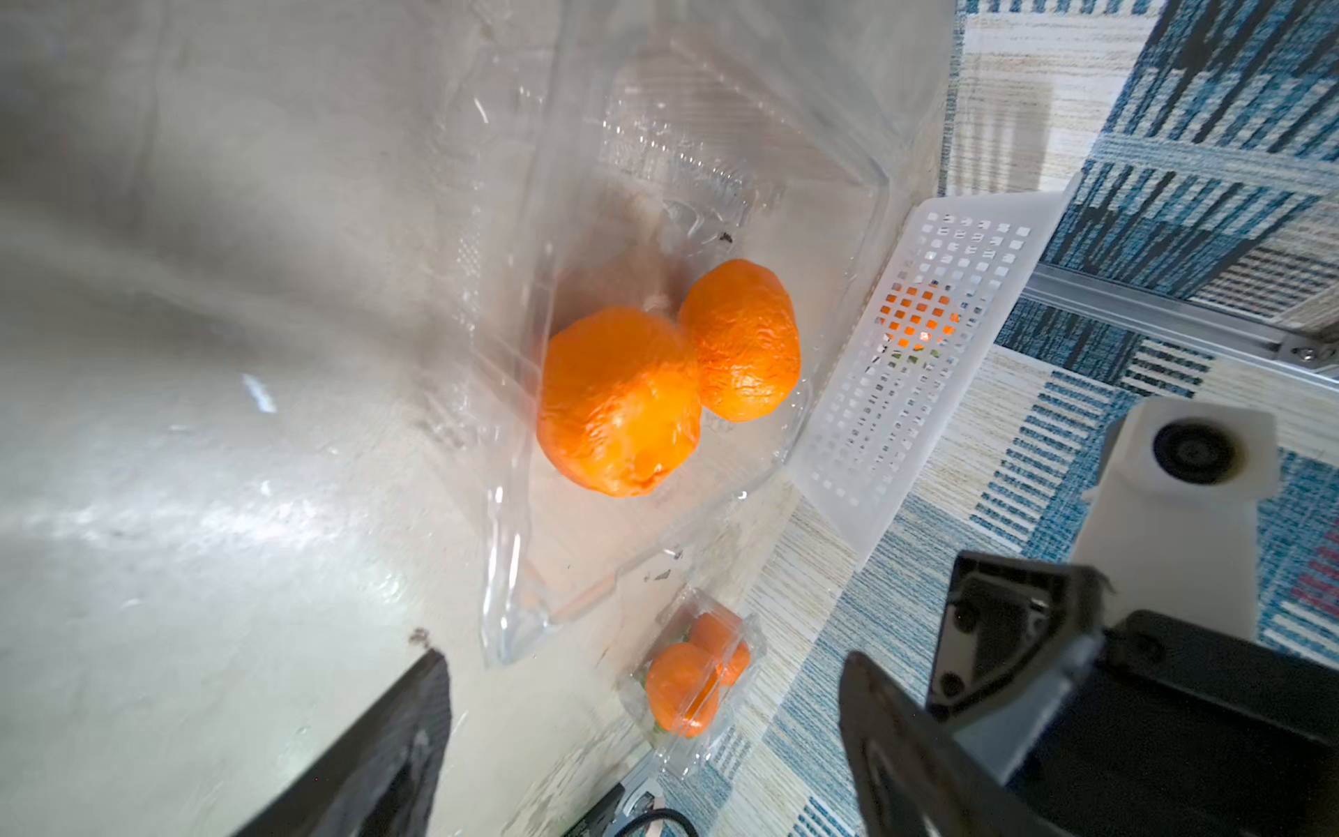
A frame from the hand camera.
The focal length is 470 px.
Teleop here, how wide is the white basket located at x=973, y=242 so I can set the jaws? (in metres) 0.109 metres
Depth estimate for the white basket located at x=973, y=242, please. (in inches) 15.3 inches
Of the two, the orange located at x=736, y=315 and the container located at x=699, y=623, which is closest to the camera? The orange
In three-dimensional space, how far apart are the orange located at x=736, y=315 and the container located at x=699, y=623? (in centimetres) 35.1 centimetres
